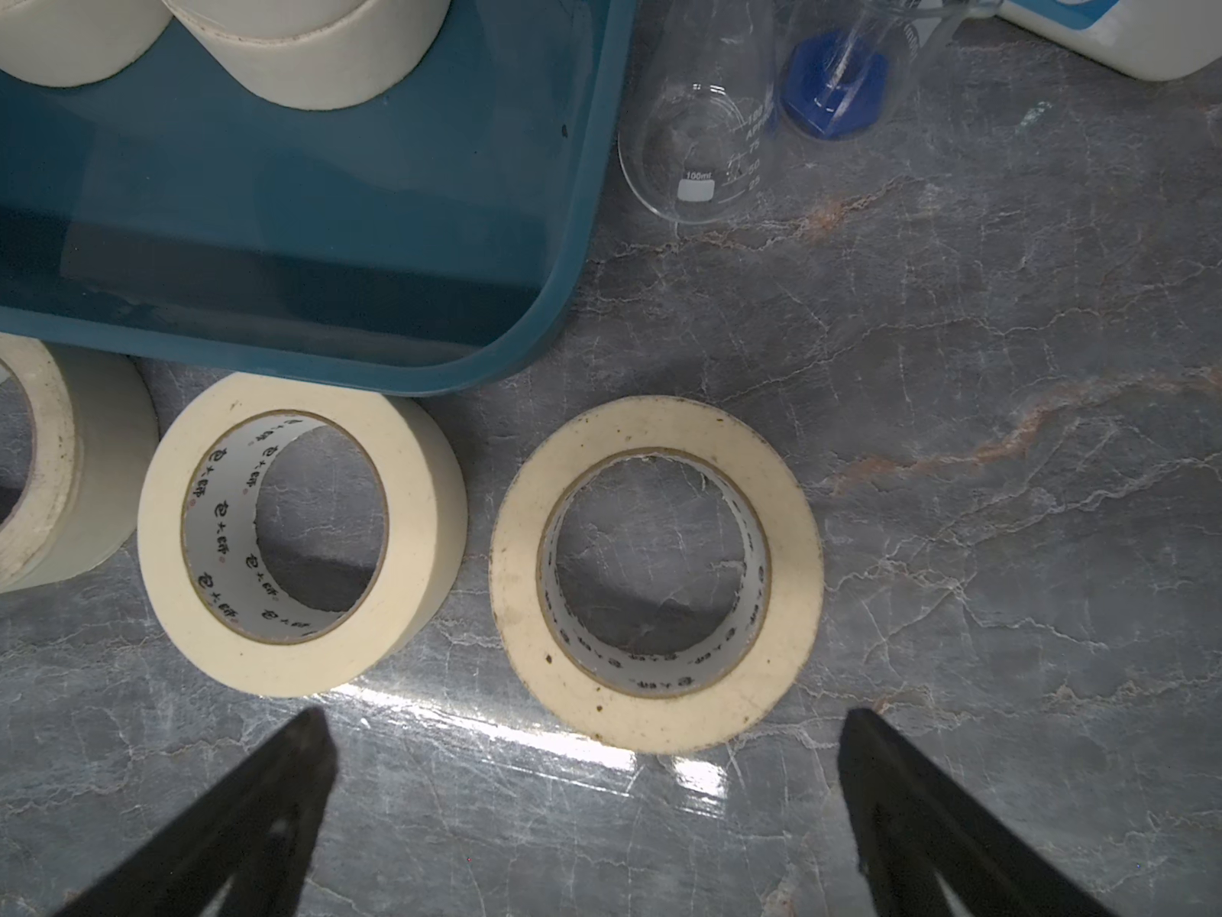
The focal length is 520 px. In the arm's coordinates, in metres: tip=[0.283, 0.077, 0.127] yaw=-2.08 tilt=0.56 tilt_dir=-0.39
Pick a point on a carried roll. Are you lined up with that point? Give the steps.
Carried roll: at (83, 475)
Spot straight below the gripper: (605, 606)
Gap right in the picture ≈ -0.205 m
Gap up in the picture ≈ 0.048 m
Picture right, in the arm's axes = (cos(yaw), sin(yaw)) = (cos(-2.08), sin(-2.08)) = (-0.487, -0.873)
Picture up, in the arm's axes = (-sin(yaw), cos(yaw)) = (0.873, -0.487)
Move = gap right × picture right + gap up × picture up = -0.205 × (-0.487, -0.873) + 0.048 × (0.873, -0.487) = (0.142, 0.156) m
Target = tip + move = (0.283, 0.077) + (0.142, 0.156) = (0.425, 0.233) m
Length of the move = √(0.142² + 0.156²) = 0.211 m
Lined up (within 0.02 m)? 0.211 ≥ 0.02, so no
